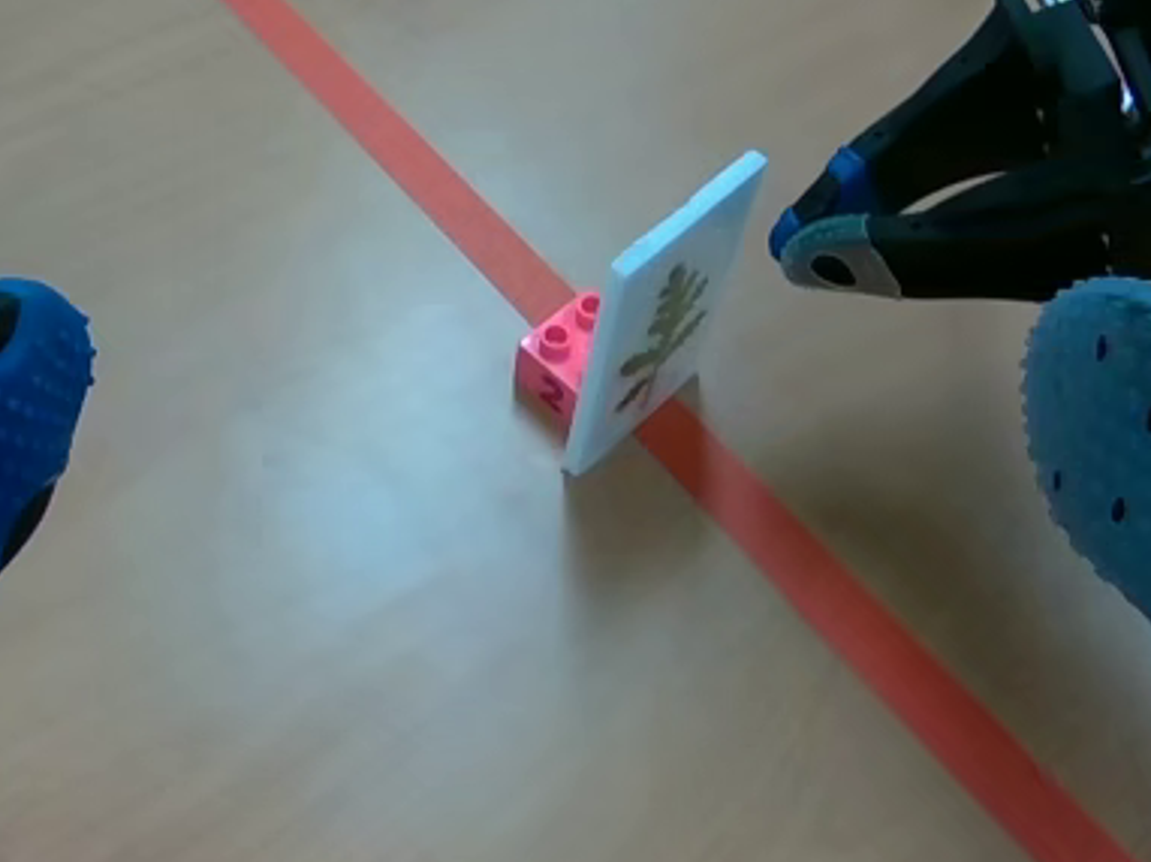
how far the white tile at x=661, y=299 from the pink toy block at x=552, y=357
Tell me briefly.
Around 6.0 cm.

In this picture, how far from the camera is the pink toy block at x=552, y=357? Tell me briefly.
Estimated at 34.4 cm.

